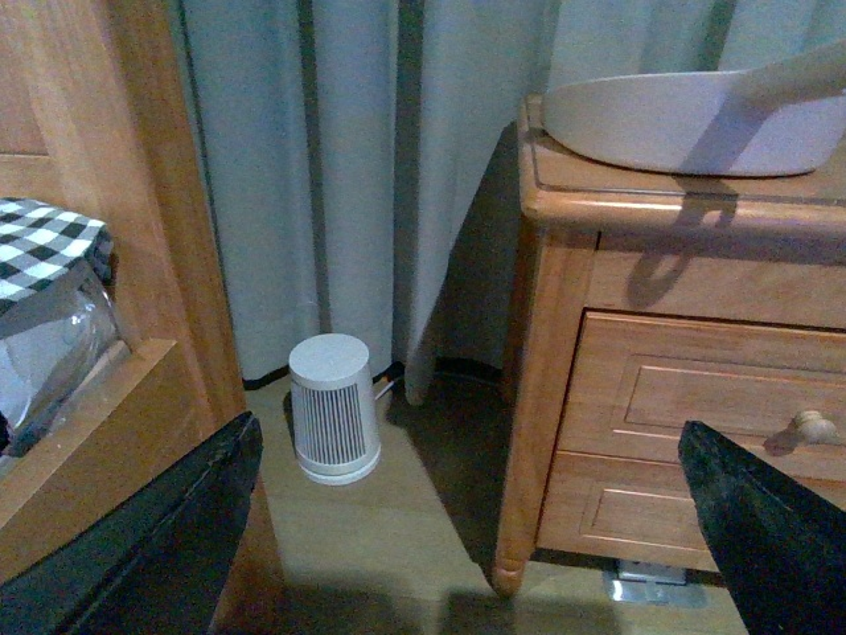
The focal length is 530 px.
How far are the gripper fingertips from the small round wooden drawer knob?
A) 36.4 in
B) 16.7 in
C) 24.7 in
B
